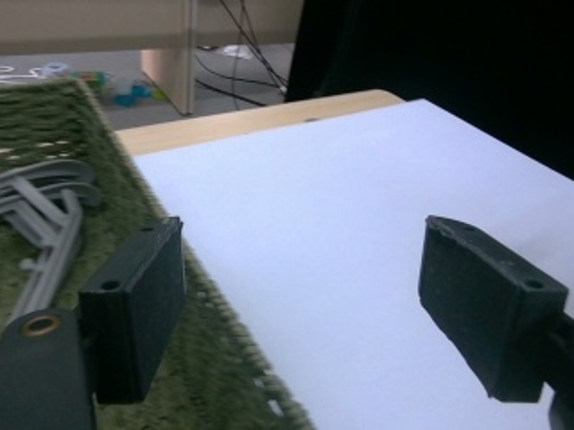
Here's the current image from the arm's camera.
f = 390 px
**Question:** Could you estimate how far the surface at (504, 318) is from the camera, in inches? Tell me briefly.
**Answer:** The surface at (504, 318) sits about 2.9 inches away.

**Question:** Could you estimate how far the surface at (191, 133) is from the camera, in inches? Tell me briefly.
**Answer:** The surface at (191, 133) sits about 21.3 inches away.

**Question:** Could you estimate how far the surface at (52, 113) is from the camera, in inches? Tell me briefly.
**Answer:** The surface at (52, 113) sits about 12.2 inches away.

